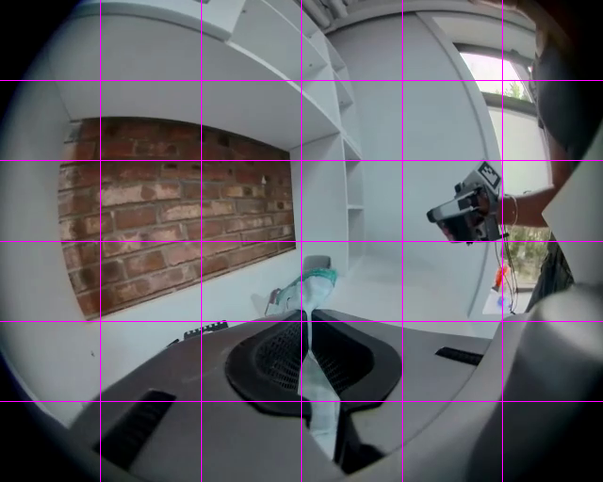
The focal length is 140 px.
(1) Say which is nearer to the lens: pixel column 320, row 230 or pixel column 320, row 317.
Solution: pixel column 320, row 317
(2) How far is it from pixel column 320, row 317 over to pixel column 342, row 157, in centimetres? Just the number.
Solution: 47.8
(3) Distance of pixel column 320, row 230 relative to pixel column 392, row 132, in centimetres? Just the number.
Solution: 63.1
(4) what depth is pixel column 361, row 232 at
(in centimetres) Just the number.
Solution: 69.7
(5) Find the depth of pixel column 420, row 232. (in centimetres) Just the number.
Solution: 60.2
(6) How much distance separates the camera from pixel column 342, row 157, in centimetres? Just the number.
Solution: 42.4
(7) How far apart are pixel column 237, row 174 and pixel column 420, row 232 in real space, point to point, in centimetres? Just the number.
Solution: 85.2
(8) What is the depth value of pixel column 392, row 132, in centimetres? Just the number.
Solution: 54.9
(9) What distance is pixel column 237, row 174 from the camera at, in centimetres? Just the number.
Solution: 45.2
